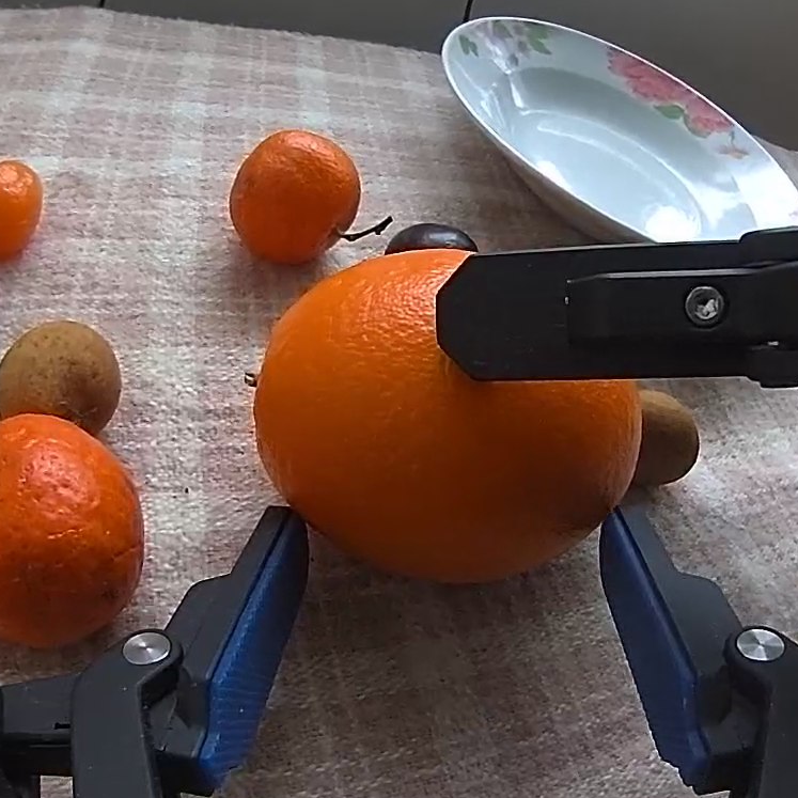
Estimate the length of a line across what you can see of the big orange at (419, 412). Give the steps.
Real size ≈ 6.8 cm
Edges: (282, 314), (590, 534)
Size in the image = √((590 - 282)² + (534 - 314)²) = 379 px
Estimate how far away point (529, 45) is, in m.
0.290
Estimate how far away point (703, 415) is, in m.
0.208
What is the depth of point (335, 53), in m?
0.278
